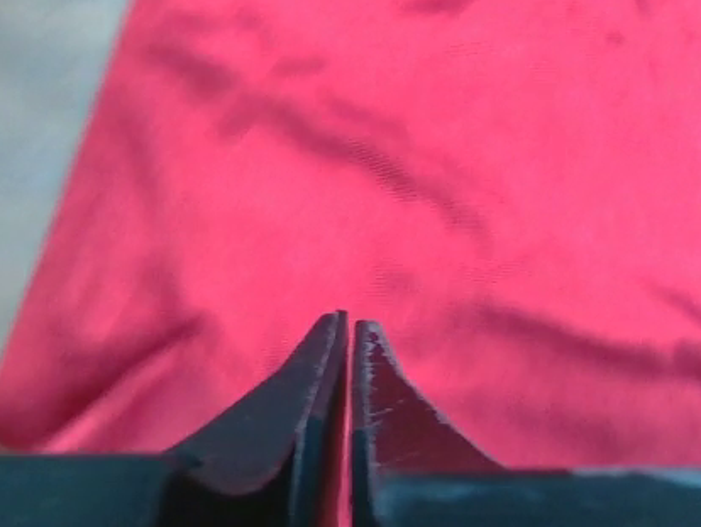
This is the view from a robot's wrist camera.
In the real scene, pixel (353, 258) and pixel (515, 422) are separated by 10.1 cm, point to point.
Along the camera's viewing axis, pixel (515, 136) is 23.2 cm out.
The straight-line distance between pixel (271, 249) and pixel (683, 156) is 16.0 cm.
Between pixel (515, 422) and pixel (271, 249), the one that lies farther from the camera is pixel (515, 422).
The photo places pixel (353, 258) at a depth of 23.7 cm.
